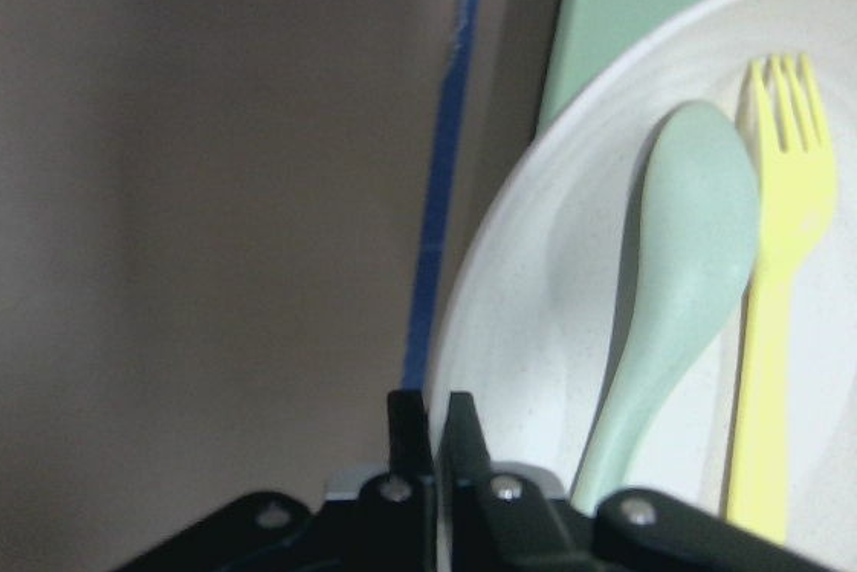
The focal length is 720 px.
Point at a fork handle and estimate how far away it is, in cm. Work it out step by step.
Position in the image: (756, 507)
Edges: (736, 405), (785, 408)
Span in the image = √((785 - 736)² + (408 - 405)²) = 49 px
Actual span ≈ 1.3 cm
Distance from the camera = focal length × actual span / span in the image = 720 × 1.3 / 49 = 19.1 cm
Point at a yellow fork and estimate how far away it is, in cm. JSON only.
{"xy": [793, 150], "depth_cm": 16.7}
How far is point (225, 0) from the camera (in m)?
0.208
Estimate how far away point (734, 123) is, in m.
0.170
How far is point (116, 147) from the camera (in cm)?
20.4
